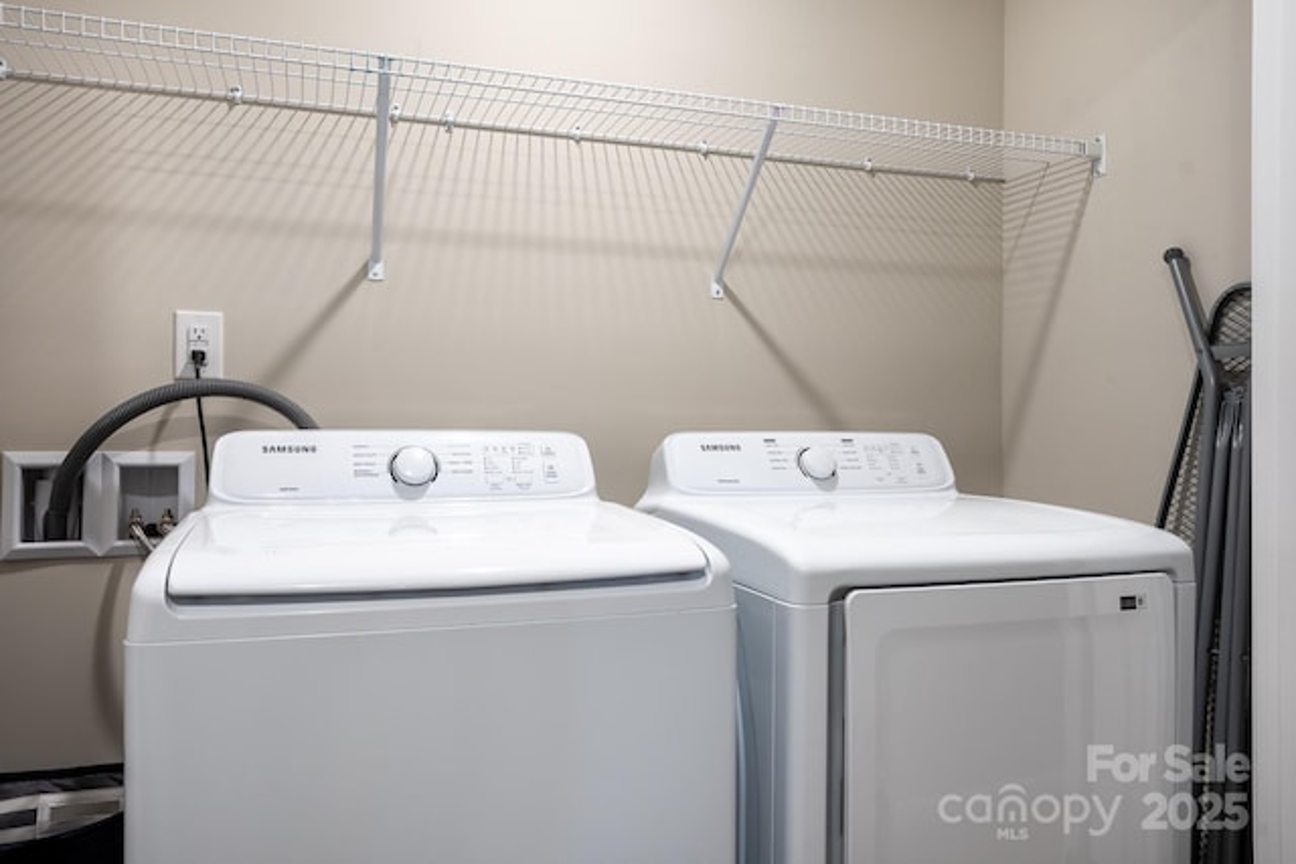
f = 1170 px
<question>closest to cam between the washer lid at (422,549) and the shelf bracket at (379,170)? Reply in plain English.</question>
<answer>The washer lid, by the look of it.</answer>
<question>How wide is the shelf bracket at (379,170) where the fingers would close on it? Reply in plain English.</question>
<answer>My estimate is 0.02 metres.</answer>
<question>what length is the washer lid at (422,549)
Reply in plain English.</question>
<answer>Approximately 0.56 metres.</answer>
